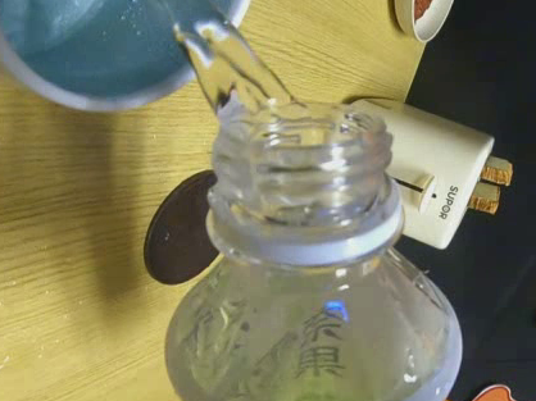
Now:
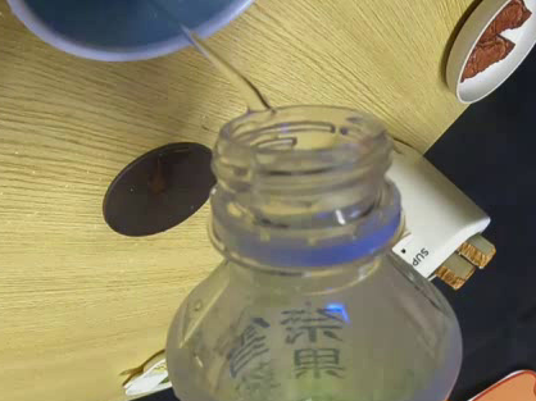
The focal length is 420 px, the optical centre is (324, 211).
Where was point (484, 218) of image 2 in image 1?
[488, 139]
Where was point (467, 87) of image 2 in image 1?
[421, 27]
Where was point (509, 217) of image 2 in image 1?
[510, 130]
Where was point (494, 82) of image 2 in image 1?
[441, 14]
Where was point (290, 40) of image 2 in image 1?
[253, 39]
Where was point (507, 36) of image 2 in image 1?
out of view
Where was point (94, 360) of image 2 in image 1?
out of view
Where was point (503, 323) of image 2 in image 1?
out of view
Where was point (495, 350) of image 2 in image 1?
out of view
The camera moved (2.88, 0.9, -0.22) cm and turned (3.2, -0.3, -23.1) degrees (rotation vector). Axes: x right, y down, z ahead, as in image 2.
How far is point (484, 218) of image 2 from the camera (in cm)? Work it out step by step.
Match in image 1: (488, 139)
Lens distortion: too large to triangulate
Estimated depth ≈ 46.9 cm
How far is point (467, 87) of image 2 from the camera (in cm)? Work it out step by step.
Match in image 1: (421, 27)
Lens distortion: too large to triangulate
Estimated depth ≈ 47.0 cm
